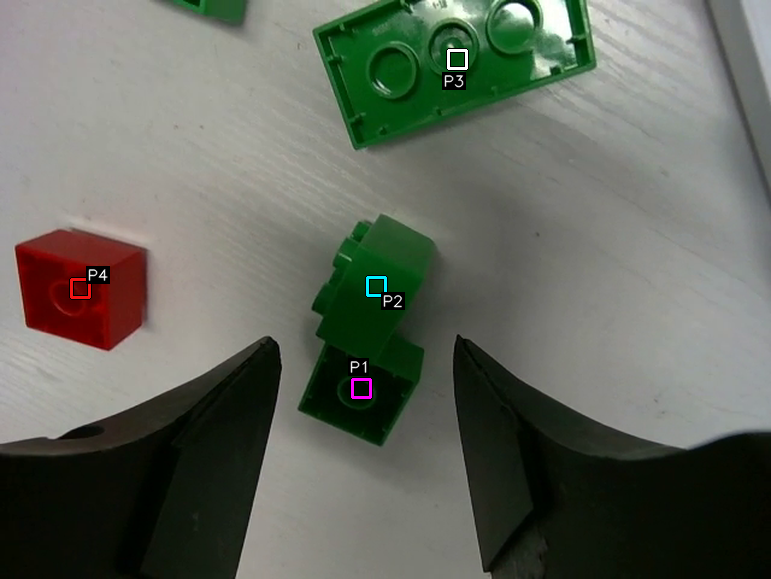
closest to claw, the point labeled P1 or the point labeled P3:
The point labeled P1.
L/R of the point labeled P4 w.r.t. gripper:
Left.
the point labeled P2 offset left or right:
Right 0.4 cm.
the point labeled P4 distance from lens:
15.6 cm.
